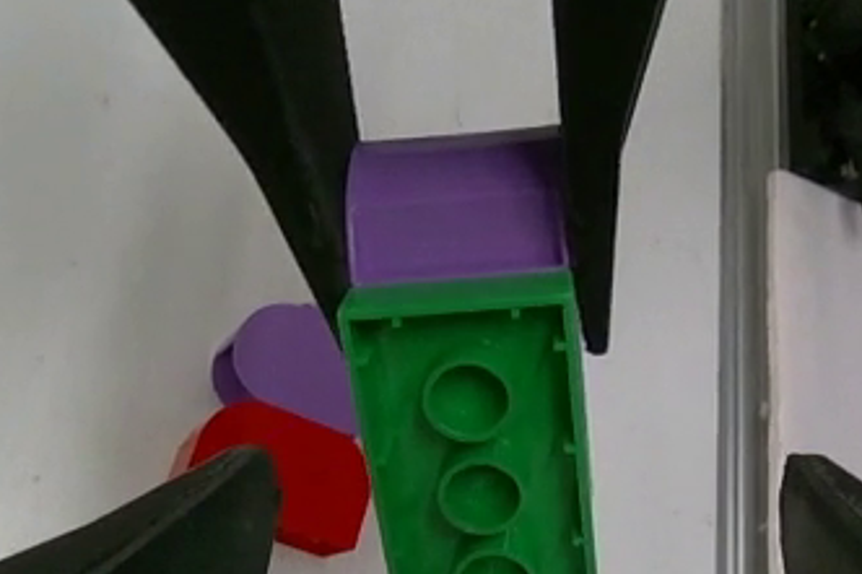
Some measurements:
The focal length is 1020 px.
the purple block near (x=442, y=209) measured width	3.0 centimetres
farther one between the red block near (x=323, y=466) and the green block near (x=466, y=375)	The red block
depth at the purple block near (x=442, y=209)	14.6 centimetres
distance between the red block near (x=323, y=466) and the green block near (x=466, y=375)	22.6 centimetres
